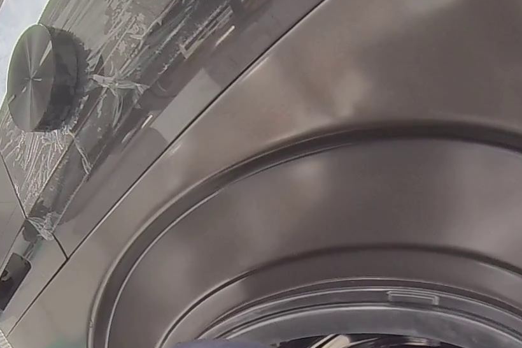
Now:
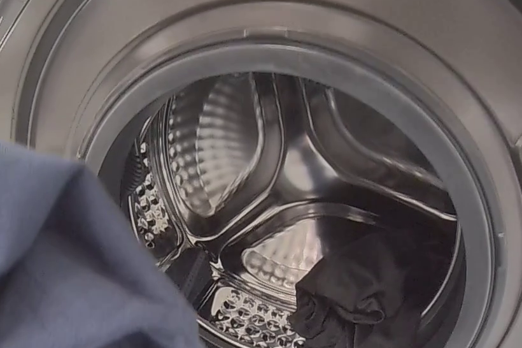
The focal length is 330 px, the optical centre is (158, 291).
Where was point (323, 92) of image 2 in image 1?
hidden
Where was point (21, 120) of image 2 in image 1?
[99, 328]
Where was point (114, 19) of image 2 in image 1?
[214, 251]
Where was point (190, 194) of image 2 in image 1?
hidden
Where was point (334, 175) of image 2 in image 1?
hidden
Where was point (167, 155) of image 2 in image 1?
hidden
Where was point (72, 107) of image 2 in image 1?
[161, 327]
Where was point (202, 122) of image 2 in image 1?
hidden
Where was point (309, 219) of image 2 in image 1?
out of view
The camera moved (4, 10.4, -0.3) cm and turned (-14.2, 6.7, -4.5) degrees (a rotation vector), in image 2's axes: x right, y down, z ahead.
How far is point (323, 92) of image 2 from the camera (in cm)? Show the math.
In image 1: hidden, so can't triangulate
Depth ≈ 34.7 cm
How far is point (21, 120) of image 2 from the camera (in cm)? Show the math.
In image 1: (99, 328)
Lens distortion: too large to triangulate
Depth ≈ 24.3 cm
